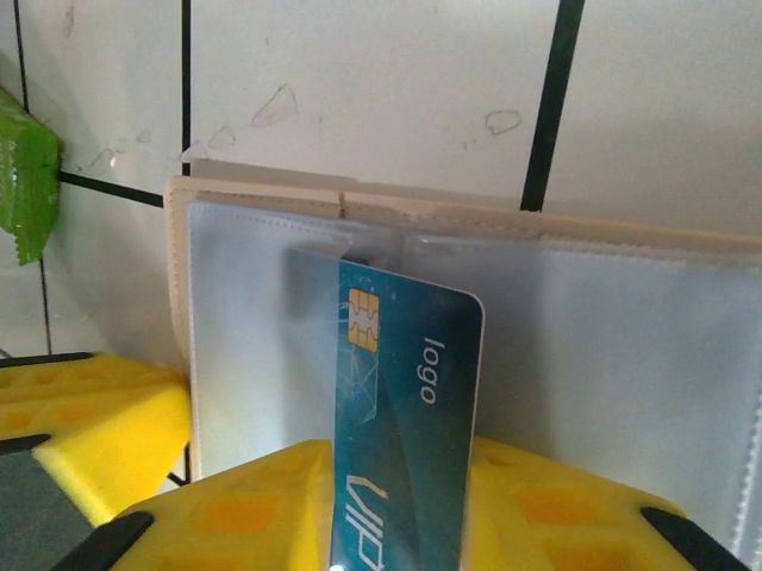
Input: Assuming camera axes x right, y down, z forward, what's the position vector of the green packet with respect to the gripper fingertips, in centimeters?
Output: [-12.2, -8.4, 6.5]
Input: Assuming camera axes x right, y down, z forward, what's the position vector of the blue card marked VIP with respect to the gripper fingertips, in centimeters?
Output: [0.3, -2.7, -1.2]
